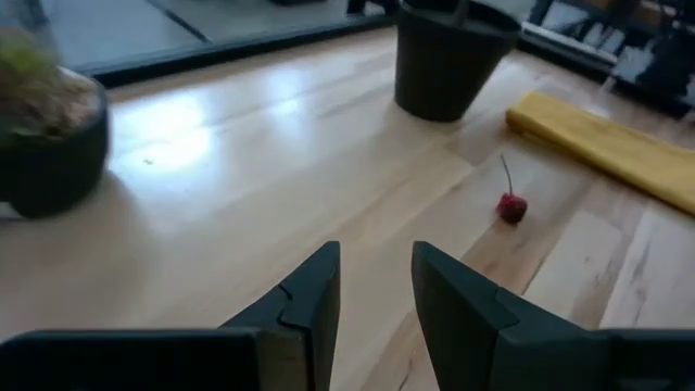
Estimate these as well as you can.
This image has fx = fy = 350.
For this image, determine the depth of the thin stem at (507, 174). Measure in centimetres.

32.2

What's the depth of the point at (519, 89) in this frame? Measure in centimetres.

46.9

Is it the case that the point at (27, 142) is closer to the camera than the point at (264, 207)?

Yes

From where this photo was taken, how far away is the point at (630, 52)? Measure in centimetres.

55.5

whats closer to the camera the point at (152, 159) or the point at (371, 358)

point at (371, 358)

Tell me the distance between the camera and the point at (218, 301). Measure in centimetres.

19.3

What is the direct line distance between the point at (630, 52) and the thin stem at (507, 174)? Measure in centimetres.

43.6

